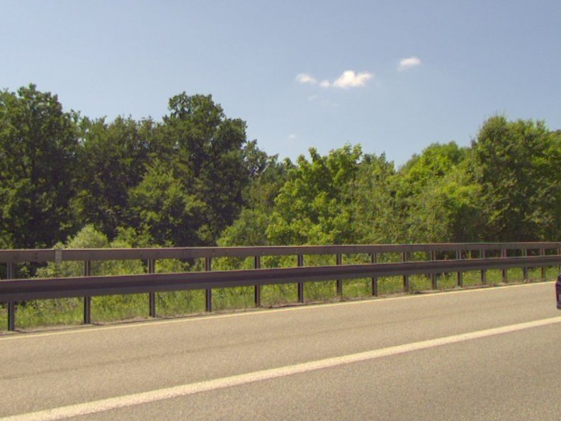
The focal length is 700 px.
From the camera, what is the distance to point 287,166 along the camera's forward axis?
36996mm

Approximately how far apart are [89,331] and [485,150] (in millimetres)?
28883

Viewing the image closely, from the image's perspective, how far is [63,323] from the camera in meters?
11.0

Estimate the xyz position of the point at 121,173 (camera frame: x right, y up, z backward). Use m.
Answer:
(-15.90, 3.53, -68.69)

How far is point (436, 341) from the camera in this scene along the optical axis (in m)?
9.61

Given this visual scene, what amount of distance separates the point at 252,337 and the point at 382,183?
944 inches

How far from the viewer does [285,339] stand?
9.49 metres

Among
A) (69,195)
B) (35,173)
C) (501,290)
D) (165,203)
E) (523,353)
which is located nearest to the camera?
(523,353)

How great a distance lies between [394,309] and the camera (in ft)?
44.2

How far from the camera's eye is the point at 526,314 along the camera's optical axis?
13.1 meters

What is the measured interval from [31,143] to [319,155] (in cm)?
2950

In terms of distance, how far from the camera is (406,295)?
53.3 feet

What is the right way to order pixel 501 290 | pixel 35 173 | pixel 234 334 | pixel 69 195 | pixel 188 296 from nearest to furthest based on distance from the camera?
pixel 234 334 < pixel 188 296 < pixel 501 290 < pixel 35 173 < pixel 69 195

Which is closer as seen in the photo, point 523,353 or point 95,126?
point 523,353

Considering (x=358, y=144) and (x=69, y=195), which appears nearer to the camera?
(x=358, y=144)

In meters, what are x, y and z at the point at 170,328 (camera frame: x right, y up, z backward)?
(-1.64, -1.68, -10.24)

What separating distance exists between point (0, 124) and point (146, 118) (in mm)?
20840

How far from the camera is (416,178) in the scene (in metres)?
38.5

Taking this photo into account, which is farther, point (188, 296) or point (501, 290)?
point (501, 290)

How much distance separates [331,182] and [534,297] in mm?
20722

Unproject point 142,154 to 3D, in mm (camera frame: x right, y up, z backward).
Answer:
(-14326, 5589, -71645)

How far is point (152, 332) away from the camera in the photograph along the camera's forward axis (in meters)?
9.82

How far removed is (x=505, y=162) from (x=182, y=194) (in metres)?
33.2
